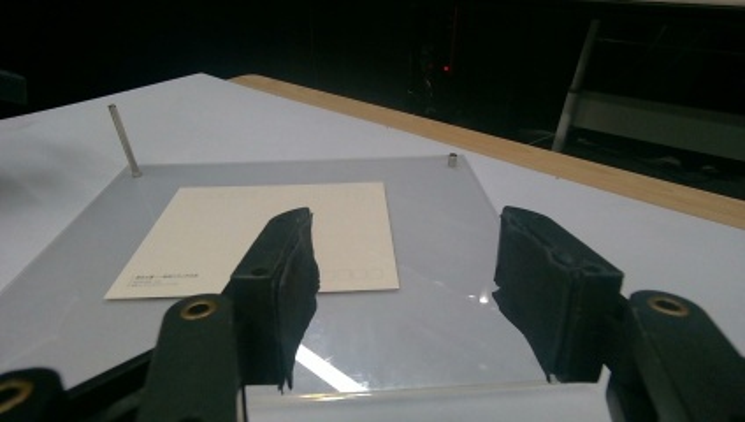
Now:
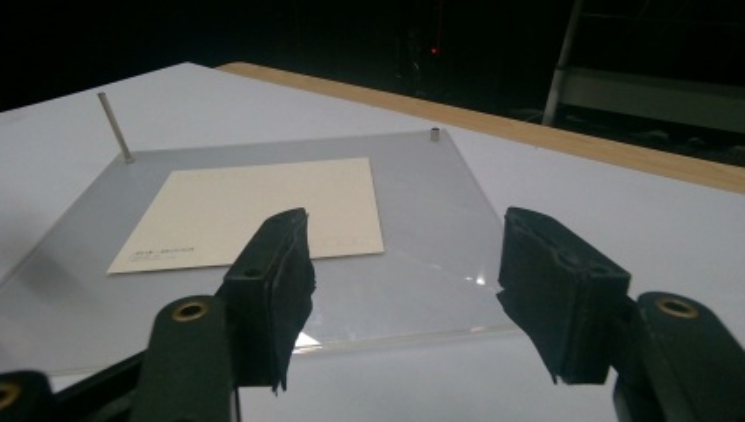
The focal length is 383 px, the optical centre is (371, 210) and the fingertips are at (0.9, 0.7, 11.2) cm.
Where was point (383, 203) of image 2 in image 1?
[399, 233]
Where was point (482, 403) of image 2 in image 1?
out of view
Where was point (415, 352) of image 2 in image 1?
[432, 407]
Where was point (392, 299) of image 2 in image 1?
[408, 343]
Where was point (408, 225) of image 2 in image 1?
[425, 259]
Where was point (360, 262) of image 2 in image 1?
[374, 298]
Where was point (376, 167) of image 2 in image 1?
[391, 193]
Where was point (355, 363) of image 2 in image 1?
[368, 416]
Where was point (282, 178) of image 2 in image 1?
[293, 200]
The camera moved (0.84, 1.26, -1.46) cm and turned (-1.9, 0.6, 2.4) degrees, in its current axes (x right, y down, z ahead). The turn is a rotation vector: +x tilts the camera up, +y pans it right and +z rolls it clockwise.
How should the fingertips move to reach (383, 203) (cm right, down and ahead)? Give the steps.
In image 1: (399, 233)
Lens distortion: small
Corrected for the turn = (399, 233) rotated by (1.9, -0.6, -2.4) degrees = (396, 219)
Parallax in y = 219 - 203 = 16 px
Pixels from centre = 219 - 210 = 9 px
Depth = (focal length * move down - pixels from centre * move ahead) / parallax = (383 * 1.26 - 9 * (-1.46)) / 16 = (482.58 - (-13.14)) / 16 = 495.72 / 16 = 31.0 cm
Right of the camera = (x - centre x) * depth / focal length = (383 - 371) * 31.0 / 383 = 1.0 cm
Down from the camera = (y - centre y) * depth / focal length = (203 - 210) * 31.0 / 383 = -0.6 cm
From the fingertips = (right, down, depth) - fingertips = (1.0, -0.6, 31.0) - (0.9, 0.7, 11.2) = (0.1, -1.3, 19.8) cm
Between the fingers? no
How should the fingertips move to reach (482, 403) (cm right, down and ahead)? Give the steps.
In image 1: out of view, so can't triangulate
Depth ~ 17.8 cm
Right of the camera = (x - centre x) * depth / focal length = (482 - 371) * 17.8 / 383 = 5.2 cm
Down from the camera = (y - centre y) * depth / focal length = (403 - 210) * 17.8 / 383 = 9.0 cm
From the fingertips = (right, down, depth) - fingertips = (5.2, 9.0, 17.8) - (0.9, 0.7, 11.2) = (4.3, 8.3, 6.6) cm
Between the fingers? no
